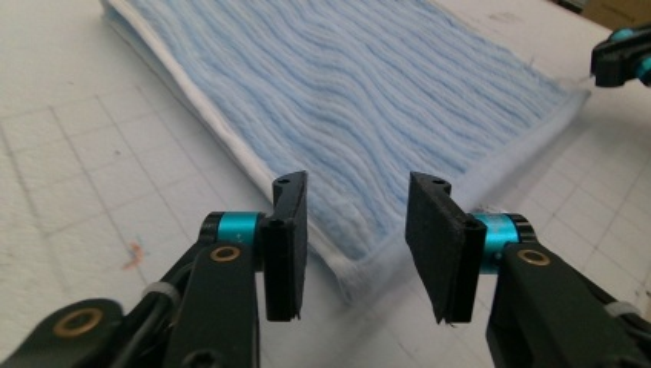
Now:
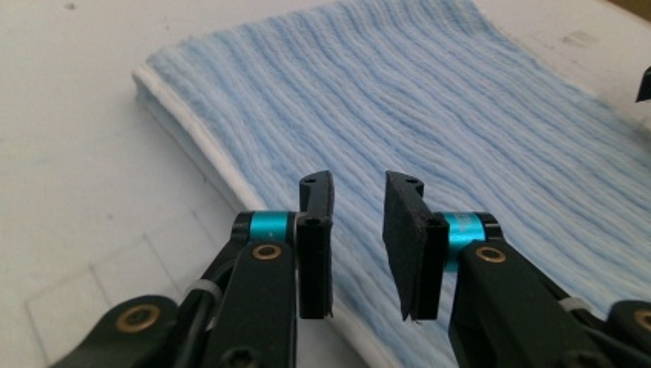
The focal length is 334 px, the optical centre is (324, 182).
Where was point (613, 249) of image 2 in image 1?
[485, 140]
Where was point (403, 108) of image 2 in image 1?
[325, 41]
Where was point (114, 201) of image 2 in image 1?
[70, 70]
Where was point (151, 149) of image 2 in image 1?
[106, 45]
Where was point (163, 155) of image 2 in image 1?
[115, 50]
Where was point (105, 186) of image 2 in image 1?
[64, 61]
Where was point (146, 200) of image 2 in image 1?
[96, 72]
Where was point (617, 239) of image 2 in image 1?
[491, 135]
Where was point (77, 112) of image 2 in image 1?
[49, 18]
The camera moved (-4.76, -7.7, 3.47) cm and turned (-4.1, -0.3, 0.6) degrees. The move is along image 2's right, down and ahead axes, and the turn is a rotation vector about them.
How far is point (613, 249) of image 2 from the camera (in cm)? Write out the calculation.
Same point in image 1: (485, 140)
Lens distortion: small
With the camera's turn undone = (485, 140) rotated by (4.1, 0.3, -0.6) degrees = (489, 114)
Parallax in y = 114 - 249 = -135 px
Pixels from centre = 114 - 182 = -68 px
Depth = (focal length * move down - pixels from centre * move ahead) / parallax = (334 * (-7.7) - (-68) * 3.47) / (-135) = (-2571.8 - (-235.96)) / (-135) = -2335.84 / (-135) = 17.3 cm
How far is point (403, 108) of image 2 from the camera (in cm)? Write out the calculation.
Same point in image 1: (325, 41)
Lens distortion: small
With the camera's turn undone = (325, 41) rotated by (4.1, 0.3, -0.6) degrees = (325, 12)
Parallax in y = 12 - 108 = -96 px
Pixels from centre = 12 - 182 = -170 px
Depth = (focal length * move down - pixels from centre * move ahead) / parallax = (334 * (-7.7) - (-170) * 3.47) / (-96) = (-2571.8 - (-589.9)) / (-96) = -1981.9 / (-96) = 20.6 cm
